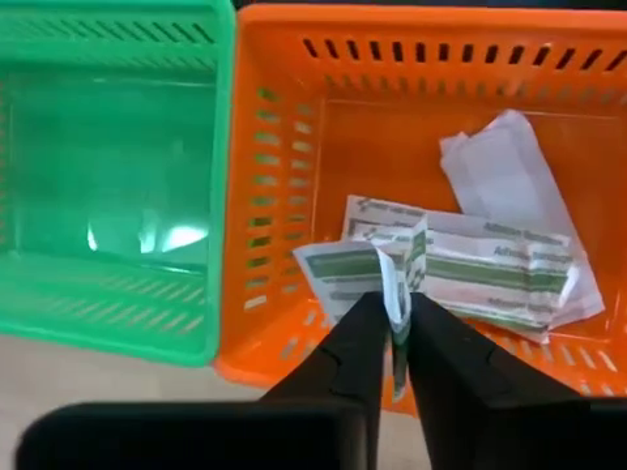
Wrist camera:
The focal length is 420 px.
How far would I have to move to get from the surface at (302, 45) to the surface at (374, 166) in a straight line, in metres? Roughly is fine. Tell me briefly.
I'd say 0.06 m.
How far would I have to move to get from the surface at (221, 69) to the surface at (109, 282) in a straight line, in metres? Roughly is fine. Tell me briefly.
I'd say 0.11 m.
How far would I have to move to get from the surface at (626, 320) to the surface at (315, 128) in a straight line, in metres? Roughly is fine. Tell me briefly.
I'd say 0.14 m.
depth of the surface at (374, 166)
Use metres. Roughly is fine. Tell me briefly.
About 0.17 m.
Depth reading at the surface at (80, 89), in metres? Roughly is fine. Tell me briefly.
Around 0.20 m.
